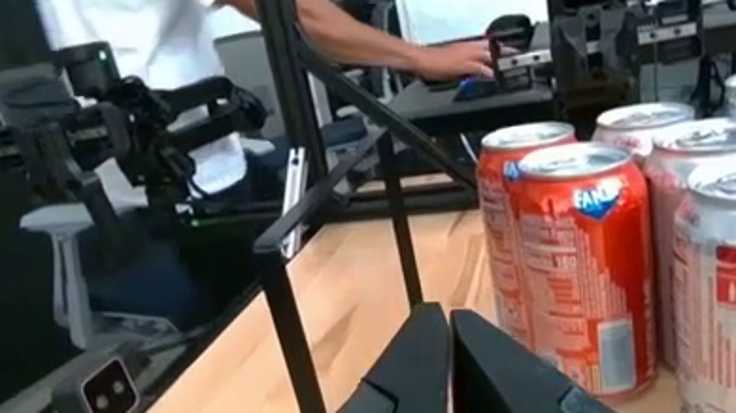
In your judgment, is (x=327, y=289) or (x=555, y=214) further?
(x=327, y=289)

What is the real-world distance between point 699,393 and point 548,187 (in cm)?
10.6

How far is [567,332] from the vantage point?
28.9 cm

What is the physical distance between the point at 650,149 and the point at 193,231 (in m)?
0.738

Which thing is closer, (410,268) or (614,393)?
(614,393)

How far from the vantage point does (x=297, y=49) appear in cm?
77.1

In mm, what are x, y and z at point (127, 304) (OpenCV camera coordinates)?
(-622, 256, 1610)

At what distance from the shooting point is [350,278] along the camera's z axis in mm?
633

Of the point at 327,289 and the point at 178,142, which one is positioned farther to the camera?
the point at 178,142

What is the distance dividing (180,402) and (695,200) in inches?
15.76

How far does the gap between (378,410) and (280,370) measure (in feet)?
1.440

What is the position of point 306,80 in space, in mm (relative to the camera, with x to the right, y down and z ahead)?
(-77, -161, 789)

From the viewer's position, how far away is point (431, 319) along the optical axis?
9.6 centimetres

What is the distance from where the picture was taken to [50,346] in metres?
2.500

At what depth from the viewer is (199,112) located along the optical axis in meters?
1.022

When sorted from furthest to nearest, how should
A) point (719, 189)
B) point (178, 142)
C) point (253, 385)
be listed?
point (178, 142)
point (253, 385)
point (719, 189)

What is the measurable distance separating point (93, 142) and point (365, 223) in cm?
39.9

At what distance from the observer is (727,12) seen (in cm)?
103.0

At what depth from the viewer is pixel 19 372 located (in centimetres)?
238.4

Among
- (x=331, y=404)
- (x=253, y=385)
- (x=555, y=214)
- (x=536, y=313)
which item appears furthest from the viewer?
(x=253, y=385)

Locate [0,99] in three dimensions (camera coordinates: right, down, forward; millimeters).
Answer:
(-910, -266, 1569)

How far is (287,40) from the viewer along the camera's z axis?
0.766 meters

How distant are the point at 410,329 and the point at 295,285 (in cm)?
56.3
